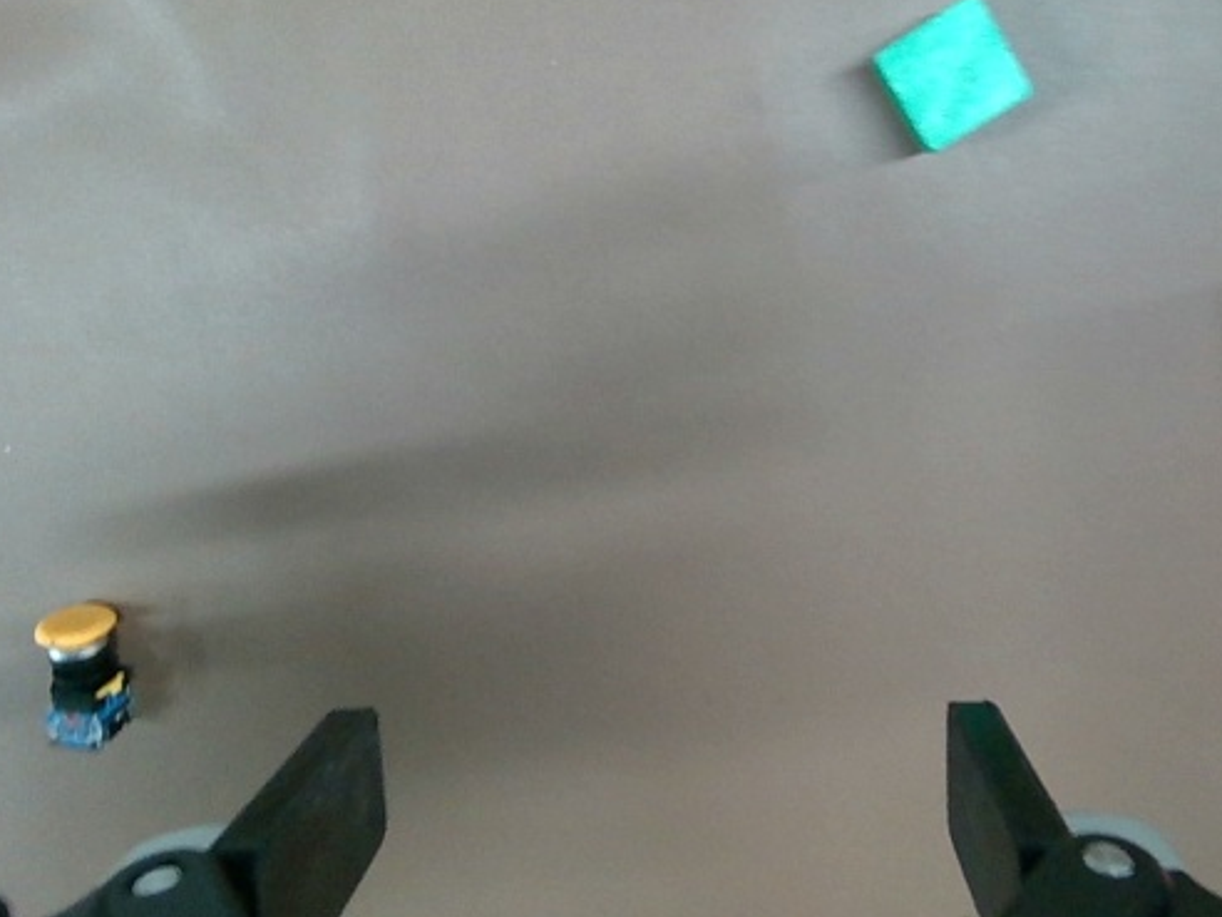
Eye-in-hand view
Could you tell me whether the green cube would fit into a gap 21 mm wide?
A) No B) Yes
A
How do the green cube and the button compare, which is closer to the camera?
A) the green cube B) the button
A
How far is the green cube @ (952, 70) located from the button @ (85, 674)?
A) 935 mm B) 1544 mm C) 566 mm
C
